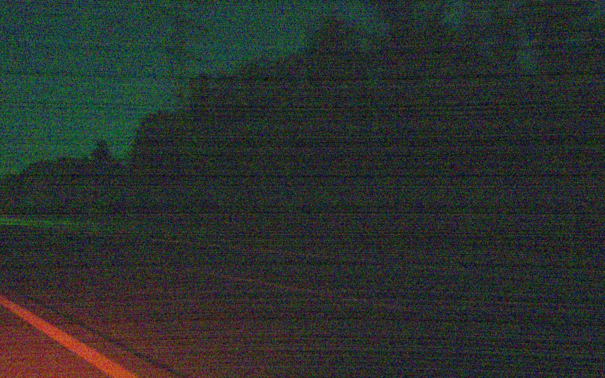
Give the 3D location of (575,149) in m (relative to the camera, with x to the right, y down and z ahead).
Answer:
(19.08, -2.68, 27.63)

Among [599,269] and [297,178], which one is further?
[297,178]

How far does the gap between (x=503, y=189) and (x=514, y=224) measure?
2272 cm

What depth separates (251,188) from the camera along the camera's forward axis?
2055 inches

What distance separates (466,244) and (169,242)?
41.0ft

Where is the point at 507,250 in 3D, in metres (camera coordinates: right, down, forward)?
(4.66, 1.36, 8.97)

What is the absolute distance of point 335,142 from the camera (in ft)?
134

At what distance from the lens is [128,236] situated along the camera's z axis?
20.7 meters

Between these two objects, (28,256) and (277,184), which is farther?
(277,184)

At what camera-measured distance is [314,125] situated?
41.4 metres

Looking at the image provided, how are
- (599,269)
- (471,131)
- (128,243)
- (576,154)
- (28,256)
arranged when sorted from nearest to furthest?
(599,269)
(28,256)
(128,243)
(576,154)
(471,131)

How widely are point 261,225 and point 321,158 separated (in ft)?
110

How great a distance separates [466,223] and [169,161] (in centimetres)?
5854

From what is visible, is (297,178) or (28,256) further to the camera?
(297,178)

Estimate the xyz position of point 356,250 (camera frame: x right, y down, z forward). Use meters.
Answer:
(1.58, 1.76, 11.57)

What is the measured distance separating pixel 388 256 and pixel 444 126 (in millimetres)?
25618

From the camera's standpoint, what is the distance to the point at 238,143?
152ft

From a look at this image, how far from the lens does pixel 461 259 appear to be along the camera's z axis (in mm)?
9527

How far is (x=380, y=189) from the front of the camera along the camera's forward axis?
128 ft

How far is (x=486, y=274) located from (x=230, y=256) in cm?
702

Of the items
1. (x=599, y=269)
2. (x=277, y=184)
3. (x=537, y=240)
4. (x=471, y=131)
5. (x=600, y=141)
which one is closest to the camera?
(x=599, y=269)

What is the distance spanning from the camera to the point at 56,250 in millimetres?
14407

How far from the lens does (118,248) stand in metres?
15.0
